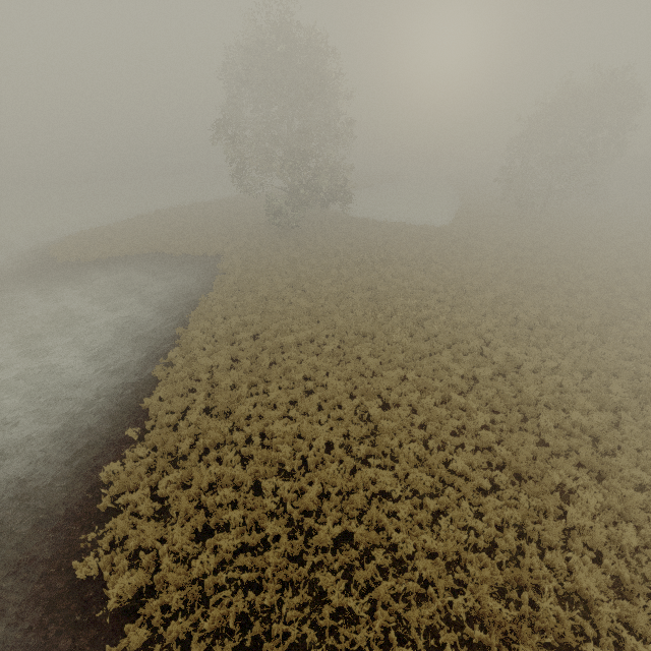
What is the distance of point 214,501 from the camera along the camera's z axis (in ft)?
33.4

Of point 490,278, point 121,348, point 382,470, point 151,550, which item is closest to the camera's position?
point 151,550

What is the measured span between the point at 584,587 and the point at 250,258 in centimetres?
2592

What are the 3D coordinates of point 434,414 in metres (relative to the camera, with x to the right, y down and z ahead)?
(4.21, 3.43, 12.54)

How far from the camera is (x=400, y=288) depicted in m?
22.6

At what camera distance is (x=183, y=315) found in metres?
20.4

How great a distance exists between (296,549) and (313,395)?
5.65 m

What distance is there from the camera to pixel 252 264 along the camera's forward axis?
26047 millimetres

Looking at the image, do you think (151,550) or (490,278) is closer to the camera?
(151,550)

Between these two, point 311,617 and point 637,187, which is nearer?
point 311,617

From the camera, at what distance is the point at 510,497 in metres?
10.3

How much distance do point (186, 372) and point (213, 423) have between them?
152 inches

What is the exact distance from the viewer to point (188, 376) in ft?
50.3

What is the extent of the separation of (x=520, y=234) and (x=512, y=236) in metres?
2.54

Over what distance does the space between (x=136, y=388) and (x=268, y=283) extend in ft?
37.3

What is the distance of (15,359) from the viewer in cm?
1691

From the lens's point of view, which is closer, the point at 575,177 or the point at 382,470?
the point at 382,470

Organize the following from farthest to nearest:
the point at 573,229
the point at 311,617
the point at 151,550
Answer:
the point at 573,229 → the point at 151,550 → the point at 311,617

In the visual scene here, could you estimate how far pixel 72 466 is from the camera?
1141cm
